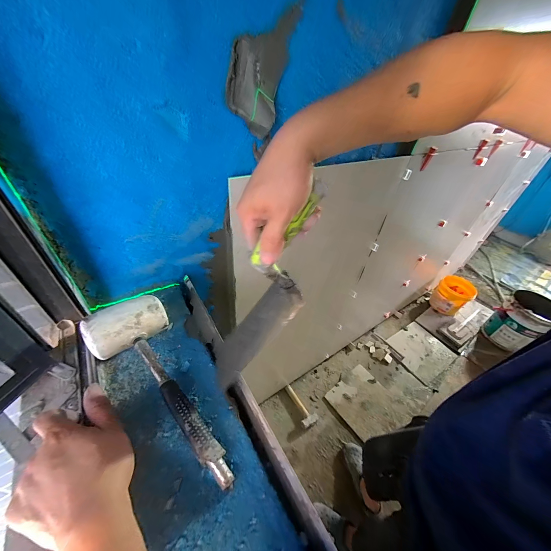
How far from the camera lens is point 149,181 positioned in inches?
14.54

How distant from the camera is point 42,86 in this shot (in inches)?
10.09

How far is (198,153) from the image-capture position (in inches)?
15.25

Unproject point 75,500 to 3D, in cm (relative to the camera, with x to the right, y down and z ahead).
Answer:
(-17.4, 19.6, 20.2)

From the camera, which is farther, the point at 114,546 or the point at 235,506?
the point at 235,506

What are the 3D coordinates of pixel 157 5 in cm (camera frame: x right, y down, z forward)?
(-13.8, -31.5, 27.1)

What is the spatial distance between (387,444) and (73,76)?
961mm

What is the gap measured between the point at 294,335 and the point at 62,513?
133.5 centimetres

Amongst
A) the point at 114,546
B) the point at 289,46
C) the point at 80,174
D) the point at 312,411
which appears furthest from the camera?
the point at 312,411

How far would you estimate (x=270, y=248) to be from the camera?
0.251 meters

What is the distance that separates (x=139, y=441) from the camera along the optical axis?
28.4 centimetres

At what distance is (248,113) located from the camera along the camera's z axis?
0.380 meters

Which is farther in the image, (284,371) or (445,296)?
(445,296)

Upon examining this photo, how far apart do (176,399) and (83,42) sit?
424 millimetres

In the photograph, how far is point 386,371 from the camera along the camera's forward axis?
1459 millimetres

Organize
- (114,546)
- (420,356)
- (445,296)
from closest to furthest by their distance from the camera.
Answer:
(114,546) < (420,356) < (445,296)

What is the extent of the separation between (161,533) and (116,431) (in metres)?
0.106

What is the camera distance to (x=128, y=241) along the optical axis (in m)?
0.408

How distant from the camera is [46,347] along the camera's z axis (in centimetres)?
35.7

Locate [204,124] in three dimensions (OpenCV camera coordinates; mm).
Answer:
(-113, -239, 368)

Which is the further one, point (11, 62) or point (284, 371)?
point (284, 371)

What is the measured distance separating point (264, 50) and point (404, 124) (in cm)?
25.6

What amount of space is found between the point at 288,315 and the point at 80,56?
0.372 metres
